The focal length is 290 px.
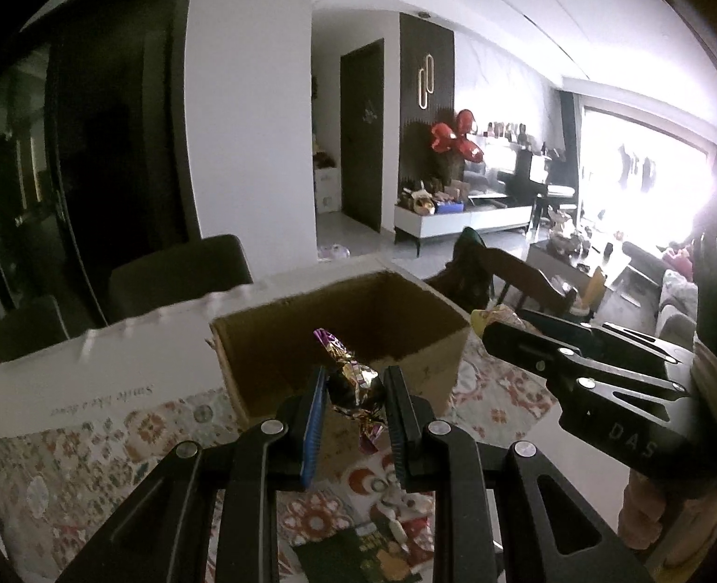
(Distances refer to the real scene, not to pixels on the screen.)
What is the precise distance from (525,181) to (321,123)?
2851 millimetres

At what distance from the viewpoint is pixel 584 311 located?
1357 mm

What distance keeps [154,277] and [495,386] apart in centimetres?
73.4

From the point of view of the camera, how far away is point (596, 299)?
1345 mm

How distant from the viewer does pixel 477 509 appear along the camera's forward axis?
1.68 inches

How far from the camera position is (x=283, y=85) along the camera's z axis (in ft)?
3.45

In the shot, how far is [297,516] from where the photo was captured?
0.758ft

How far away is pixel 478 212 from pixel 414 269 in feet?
3.35

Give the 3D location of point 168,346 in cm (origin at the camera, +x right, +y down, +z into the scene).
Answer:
(-36.1, 10.1, 45.1)

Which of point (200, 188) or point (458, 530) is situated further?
point (200, 188)

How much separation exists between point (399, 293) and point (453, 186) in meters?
2.59

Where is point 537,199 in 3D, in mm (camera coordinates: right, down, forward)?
(2320, -1219, 3072)

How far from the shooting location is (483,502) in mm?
45

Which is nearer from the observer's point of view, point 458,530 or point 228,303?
point 458,530

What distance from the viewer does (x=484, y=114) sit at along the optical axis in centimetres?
253.5

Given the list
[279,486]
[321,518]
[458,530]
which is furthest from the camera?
[321,518]

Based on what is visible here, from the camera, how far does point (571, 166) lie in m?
3.27
